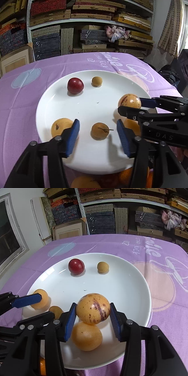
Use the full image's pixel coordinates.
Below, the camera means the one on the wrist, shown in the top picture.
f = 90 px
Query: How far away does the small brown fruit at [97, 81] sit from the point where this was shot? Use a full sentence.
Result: The distance from the camera to the small brown fruit at [97, 81] is 0.240 metres.
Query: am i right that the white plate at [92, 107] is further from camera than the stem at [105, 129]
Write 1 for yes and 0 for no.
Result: 1
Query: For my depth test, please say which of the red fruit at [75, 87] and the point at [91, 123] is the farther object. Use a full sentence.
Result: Out of the red fruit at [75, 87] and the point at [91, 123], the one further from the camera is the red fruit at [75, 87].
